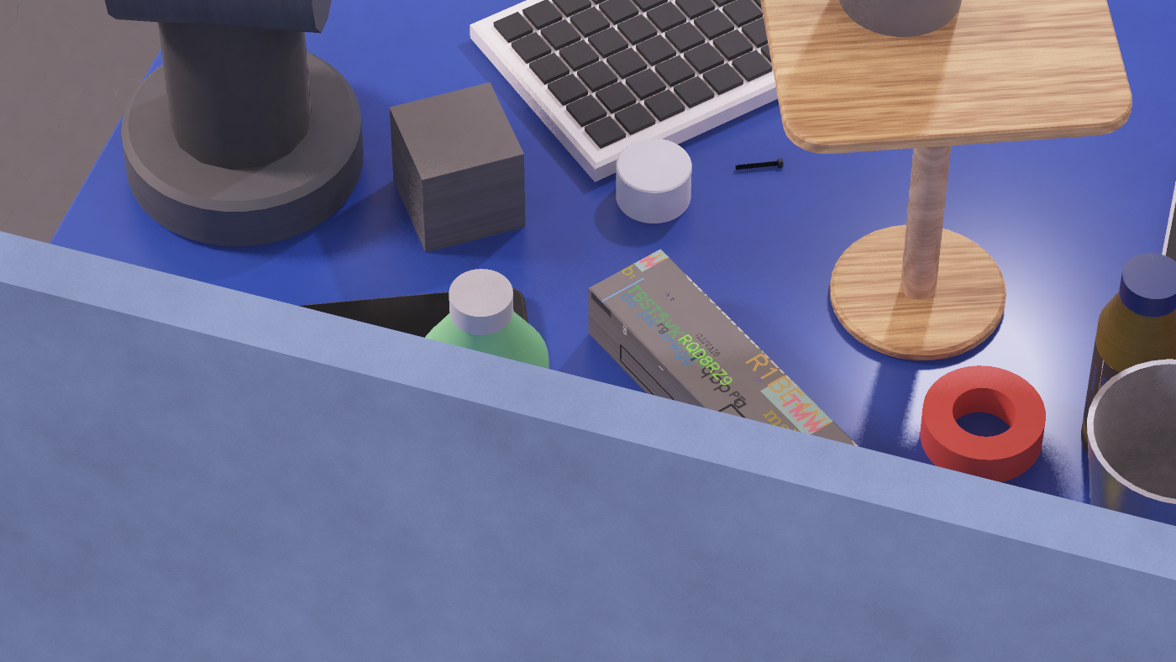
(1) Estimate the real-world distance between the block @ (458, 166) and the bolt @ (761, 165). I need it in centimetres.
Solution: 18 centimeters
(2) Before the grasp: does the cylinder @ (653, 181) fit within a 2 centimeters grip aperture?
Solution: no
